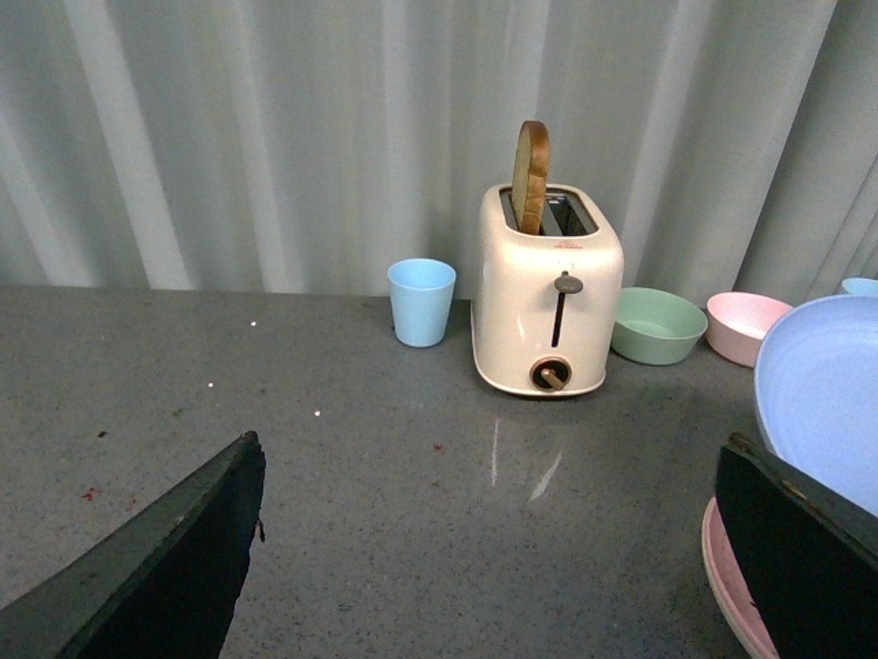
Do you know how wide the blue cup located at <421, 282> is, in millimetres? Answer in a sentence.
I'd say 66 millimeters.
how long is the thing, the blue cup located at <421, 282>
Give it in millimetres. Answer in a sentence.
I'd put the blue cup located at <421, 282> at 103 millimeters.
